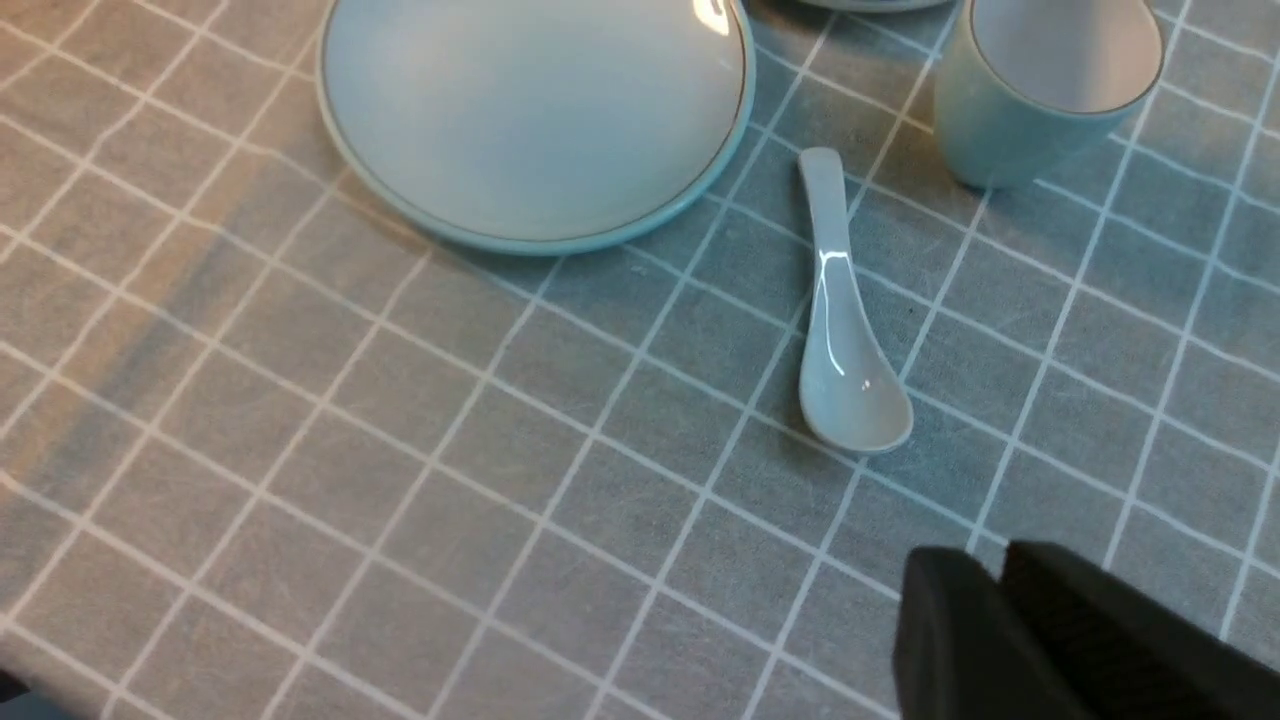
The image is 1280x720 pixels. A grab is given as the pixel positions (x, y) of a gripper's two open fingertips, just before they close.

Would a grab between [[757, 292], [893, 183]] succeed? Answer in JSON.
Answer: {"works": false, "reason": "blocked"}

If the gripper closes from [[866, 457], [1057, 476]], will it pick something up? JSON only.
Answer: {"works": false, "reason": "off_balance"}

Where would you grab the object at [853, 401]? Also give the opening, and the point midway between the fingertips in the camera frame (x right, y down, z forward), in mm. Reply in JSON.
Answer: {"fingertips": [[781, 295], [894, 304]], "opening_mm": 47, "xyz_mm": [74, -31, 370]}

